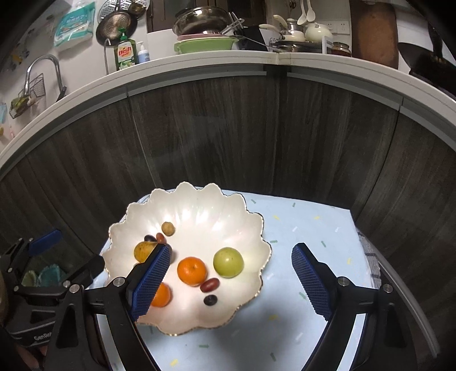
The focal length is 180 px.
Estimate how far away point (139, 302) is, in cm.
6.5
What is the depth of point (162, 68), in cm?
30.8
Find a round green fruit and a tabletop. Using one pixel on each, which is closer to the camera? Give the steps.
Round green fruit: at (228, 262), depth ≈ 24.9 cm
Tabletop: at (313, 228), depth ≈ 33.2 cm
Compare the depths: 24.9 < 33.2
Answer: round green fruit
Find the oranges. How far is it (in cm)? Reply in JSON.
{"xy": [191, 270], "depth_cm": 24.3}
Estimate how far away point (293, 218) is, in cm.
35.8
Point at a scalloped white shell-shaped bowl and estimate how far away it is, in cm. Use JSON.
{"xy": [256, 228], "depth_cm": 28.1}
